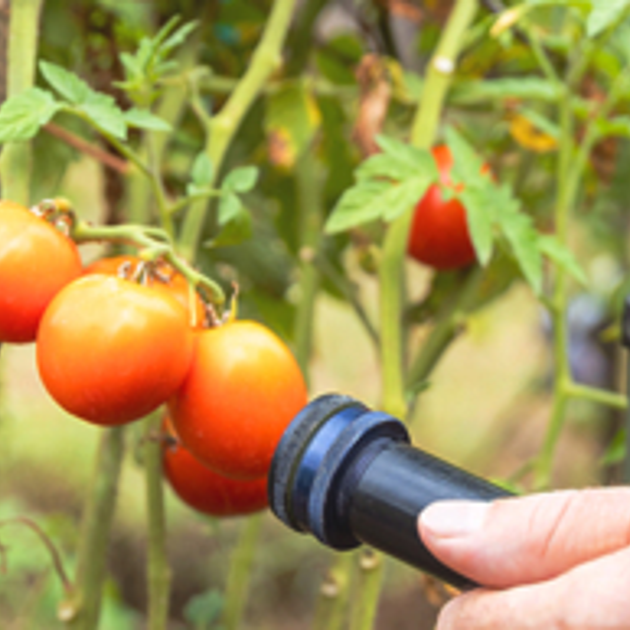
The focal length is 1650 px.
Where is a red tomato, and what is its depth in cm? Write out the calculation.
Location: (112, 347)
Endpoints: (40, 363), (194, 334)
Apparent span = sqrt((194 - 40)^2 + (363 - 334)^2) = 157 px
True span ≈ 5.1 cm
Depth = focal length * true span / apparent span = 1650 * 5.1 / 157 = 53.6 cm
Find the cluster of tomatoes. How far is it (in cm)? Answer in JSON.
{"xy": [132, 350], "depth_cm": 53.6}
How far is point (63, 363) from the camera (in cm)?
53.9
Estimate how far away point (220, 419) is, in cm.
57.0
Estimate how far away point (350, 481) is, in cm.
53.6
